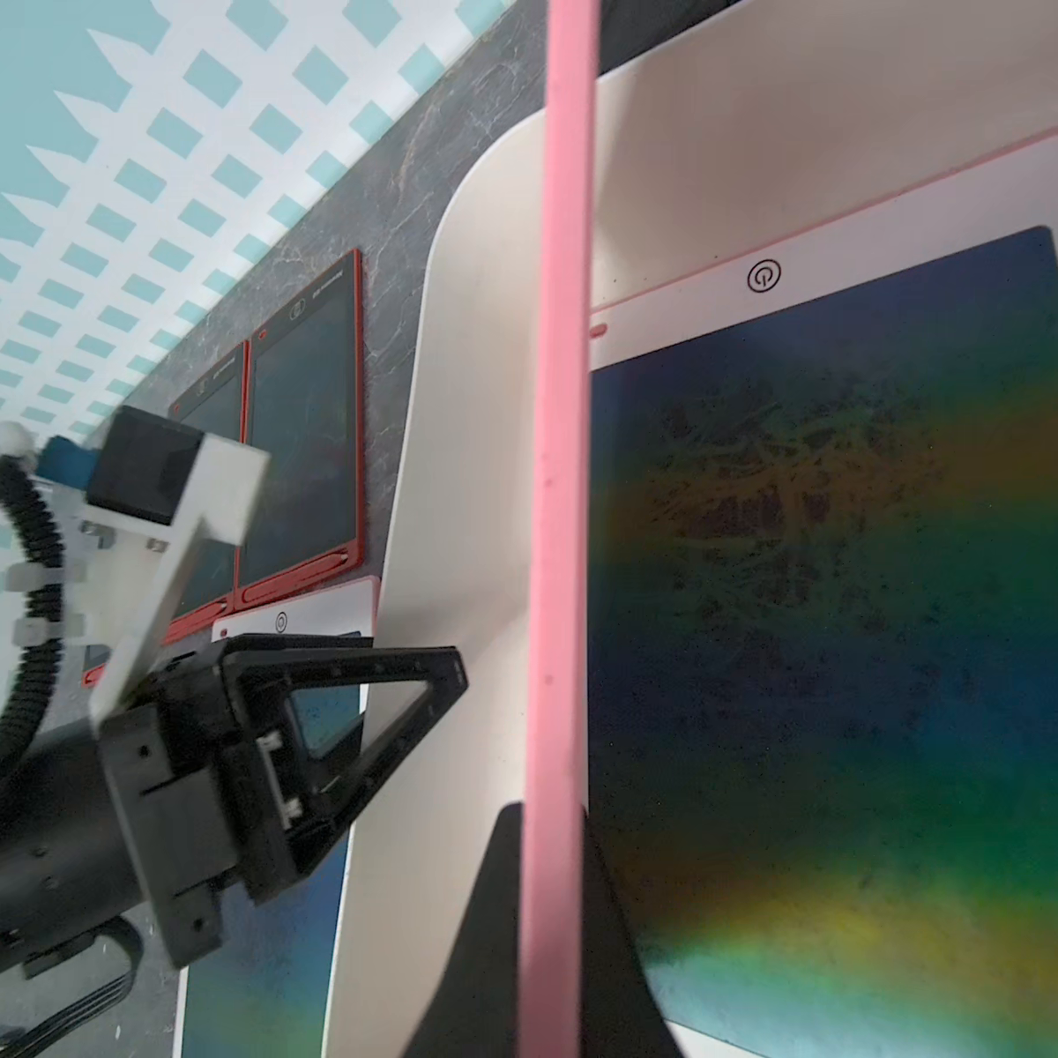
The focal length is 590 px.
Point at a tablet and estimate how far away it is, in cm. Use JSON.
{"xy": [305, 346], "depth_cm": 44.8}
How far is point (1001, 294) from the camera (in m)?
0.188
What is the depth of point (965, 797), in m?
0.169
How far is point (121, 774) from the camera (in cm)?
15.4
